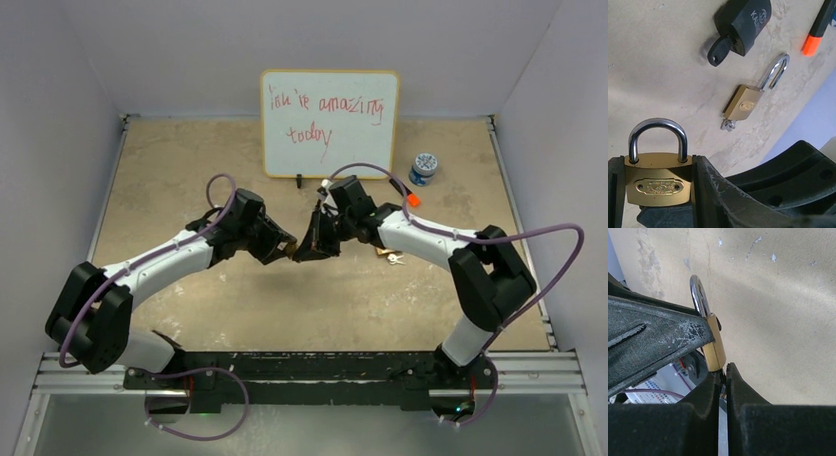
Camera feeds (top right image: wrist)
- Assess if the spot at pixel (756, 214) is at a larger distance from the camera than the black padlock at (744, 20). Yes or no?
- no
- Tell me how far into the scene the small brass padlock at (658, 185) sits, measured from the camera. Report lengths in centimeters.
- 13.4 cm
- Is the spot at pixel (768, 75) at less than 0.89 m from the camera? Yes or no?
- yes
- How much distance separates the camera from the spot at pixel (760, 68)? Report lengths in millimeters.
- 386 mm
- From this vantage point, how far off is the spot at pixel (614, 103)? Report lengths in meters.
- 0.212 m
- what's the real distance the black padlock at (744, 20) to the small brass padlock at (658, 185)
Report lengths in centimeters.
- 17.0 cm
